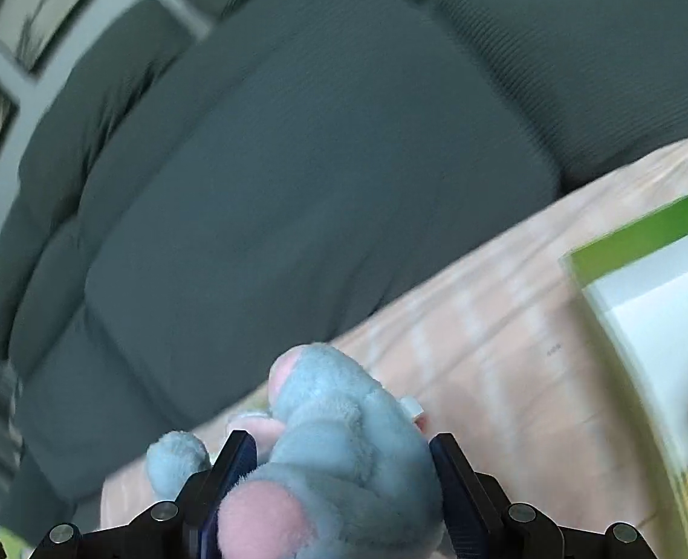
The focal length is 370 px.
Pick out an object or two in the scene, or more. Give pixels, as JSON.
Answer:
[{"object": "green box", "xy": [665, 221]}]

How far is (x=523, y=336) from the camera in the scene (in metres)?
0.280

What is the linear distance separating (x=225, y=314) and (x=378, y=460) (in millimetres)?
398

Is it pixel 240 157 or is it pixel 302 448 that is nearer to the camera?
pixel 302 448

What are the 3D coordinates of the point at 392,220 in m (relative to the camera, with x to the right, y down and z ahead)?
(0.051, -0.064, 0.394)

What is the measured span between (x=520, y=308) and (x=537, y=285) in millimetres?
29

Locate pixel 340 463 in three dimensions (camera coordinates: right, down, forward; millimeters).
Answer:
(-1, 45, 84)

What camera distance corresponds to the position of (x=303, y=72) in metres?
0.380

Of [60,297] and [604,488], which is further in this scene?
[60,297]

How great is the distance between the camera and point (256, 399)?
494 millimetres

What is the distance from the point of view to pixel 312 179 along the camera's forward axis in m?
0.391

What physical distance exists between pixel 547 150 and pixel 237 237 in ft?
1.246

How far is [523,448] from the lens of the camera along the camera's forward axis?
209 mm

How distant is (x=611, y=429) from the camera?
0.175 meters

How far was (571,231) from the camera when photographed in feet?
1.055

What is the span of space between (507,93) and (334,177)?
9.24 inches

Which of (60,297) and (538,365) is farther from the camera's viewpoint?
(60,297)

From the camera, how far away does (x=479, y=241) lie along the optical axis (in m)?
0.397
